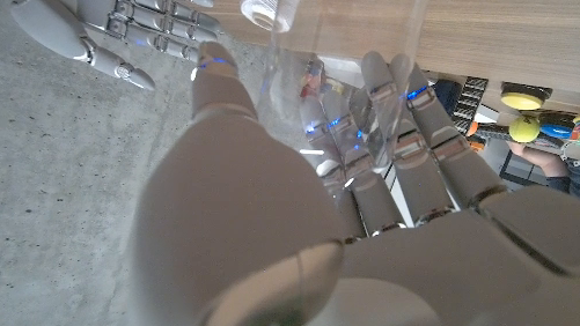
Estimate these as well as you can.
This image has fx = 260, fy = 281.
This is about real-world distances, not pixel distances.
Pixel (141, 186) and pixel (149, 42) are 62.7 cm apart.
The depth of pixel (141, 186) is 84.7 cm.
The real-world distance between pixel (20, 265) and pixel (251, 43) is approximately 83.8 cm.
